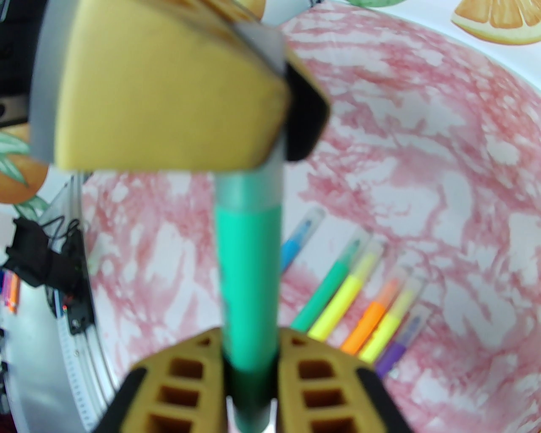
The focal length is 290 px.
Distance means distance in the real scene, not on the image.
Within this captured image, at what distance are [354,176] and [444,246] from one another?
11.8 centimetres

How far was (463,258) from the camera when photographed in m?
0.188

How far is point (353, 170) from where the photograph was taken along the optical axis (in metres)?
0.280

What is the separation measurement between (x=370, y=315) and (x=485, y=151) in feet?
0.703

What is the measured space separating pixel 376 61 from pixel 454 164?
0.677 ft

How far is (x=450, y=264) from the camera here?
192 mm

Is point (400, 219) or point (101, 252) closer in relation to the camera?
point (400, 219)

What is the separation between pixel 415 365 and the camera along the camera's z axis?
167 mm

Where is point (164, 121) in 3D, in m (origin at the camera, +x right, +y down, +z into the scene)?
(-0.013, -0.012, 0.038)

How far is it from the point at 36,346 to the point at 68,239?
249 mm

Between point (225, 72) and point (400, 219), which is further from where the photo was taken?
point (400, 219)

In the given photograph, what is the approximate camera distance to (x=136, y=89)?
35 mm

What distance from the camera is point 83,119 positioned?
3.5 cm

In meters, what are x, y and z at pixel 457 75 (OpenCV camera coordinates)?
(0.281, -0.177, 0.272)

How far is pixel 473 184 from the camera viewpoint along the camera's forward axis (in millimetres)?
210

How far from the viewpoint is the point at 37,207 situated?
58.0cm

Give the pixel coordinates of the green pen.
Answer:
(247, 254)
